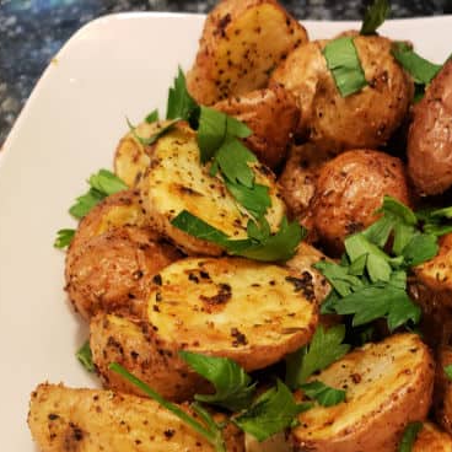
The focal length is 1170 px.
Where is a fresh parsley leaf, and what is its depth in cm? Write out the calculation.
Pixel: (253, 240)
Edge pixels: (171, 222), (296, 245)
Size in pixels = √((296 - 171)² + (245 - 222)²) = 127 px
Real size ≈ 3.9 cm
Depth = focal length · real size / size in pixels = 1170 · 3.9 / 127 = 35.9 cm
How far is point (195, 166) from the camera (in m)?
0.375
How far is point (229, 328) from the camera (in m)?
0.331
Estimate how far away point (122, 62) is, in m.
0.462
